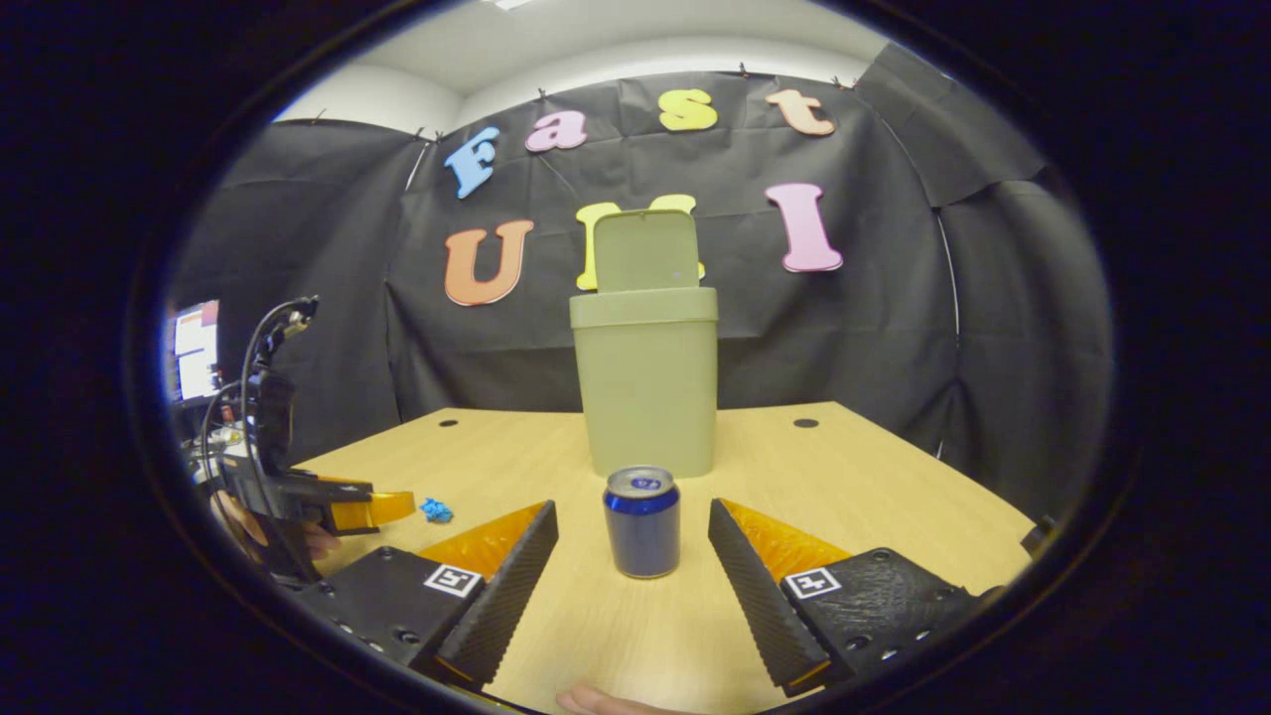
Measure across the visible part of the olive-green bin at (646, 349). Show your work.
Real span ~ 18.8 cm
Edges: (575, 343), (716, 343)
Span in the image = 716 - 575 = 141 px
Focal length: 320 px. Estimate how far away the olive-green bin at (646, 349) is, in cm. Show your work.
Distance = focal length * real span / span in the image = 320 * 18.8 / 141 = 42.7 cm
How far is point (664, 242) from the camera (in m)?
0.556
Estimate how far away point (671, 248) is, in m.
0.558
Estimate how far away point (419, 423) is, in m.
0.733
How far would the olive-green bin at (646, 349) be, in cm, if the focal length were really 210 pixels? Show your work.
Distance = focal length * real span / span in the image = 210 * 18.8 / 141 = 28.0 cm
